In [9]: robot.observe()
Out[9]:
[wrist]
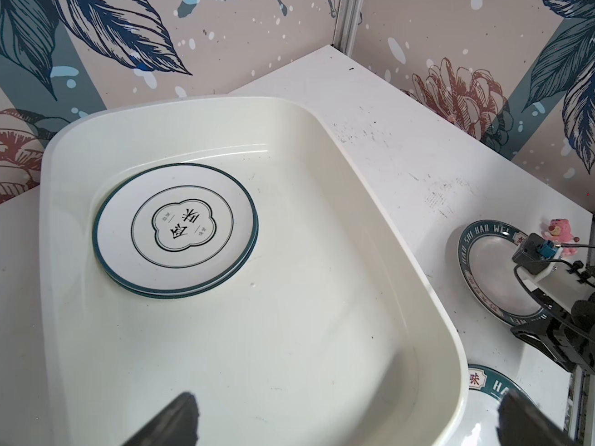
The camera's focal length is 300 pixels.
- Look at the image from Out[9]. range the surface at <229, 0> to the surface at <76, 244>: 41.7 centimeters.
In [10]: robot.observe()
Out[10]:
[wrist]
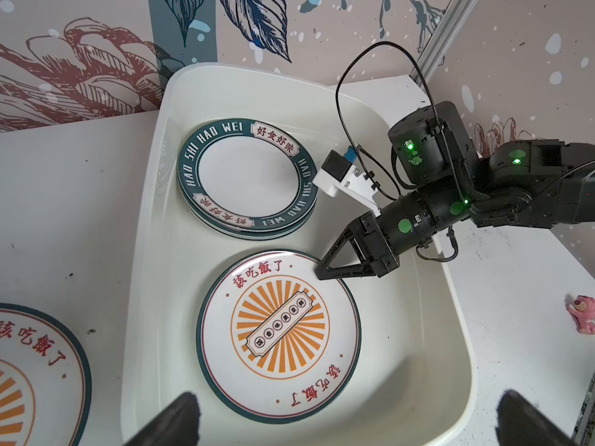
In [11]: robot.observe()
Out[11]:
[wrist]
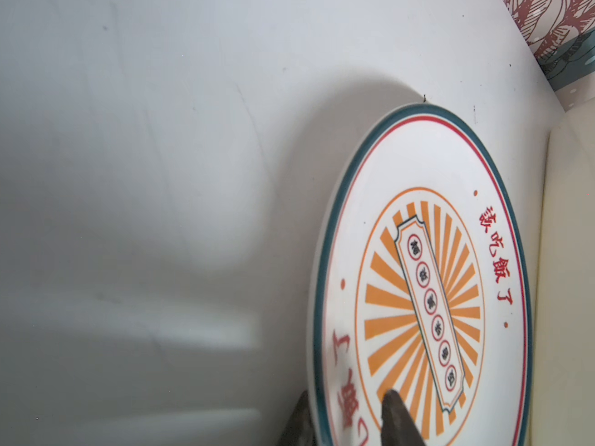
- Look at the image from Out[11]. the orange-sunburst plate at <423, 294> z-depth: 13.4 centimeters.
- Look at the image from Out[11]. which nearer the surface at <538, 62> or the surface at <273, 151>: The surface at <273, 151>.
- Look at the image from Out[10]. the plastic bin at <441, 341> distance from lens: 34.0 centimeters.
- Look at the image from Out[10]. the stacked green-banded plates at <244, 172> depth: 44.5 centimeters.
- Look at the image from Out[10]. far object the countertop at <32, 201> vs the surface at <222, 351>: The countertop at <32, 201>.
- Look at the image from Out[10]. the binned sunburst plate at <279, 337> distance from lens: 35.2 centimeters.
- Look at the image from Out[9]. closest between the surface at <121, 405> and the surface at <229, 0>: The surface at <121, 405>.
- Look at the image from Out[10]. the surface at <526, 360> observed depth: 42.1 centimeters.
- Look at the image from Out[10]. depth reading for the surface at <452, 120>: 27.9 centimeters.
